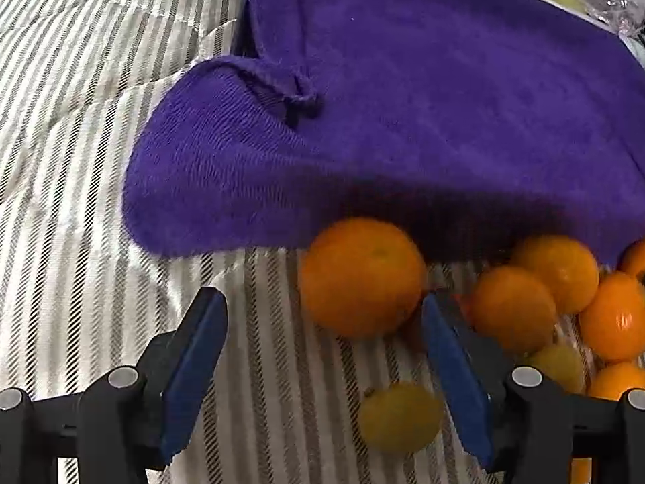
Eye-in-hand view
(1) The small yellow-green fruit at pixel (399, 415) stays put; to reach it, must the purple towel at pixel (399, 101) move farther from the camera or closer to it?
Solution: closer
(2) Toward the large orange at pixel (361, 276), how far does the small yellow-green fruit at pixel (399, 415) need to go in each camera direction: left/right, up/down, forward/back? I need it in centimeters.
Solution: left by 1.1, then up by 4.1, then forward by 1.3
(3) Is the large orange at pixel (361, 276) too wide for the fingers, given they open to 10 cm? Return a boolean.
Solution: false
(4) Which direction in the image, down or up, should the purple towel at pixel (399, 101) be moved toward the small yellow-green fruit at pixel (399, 415)?
Solution: down
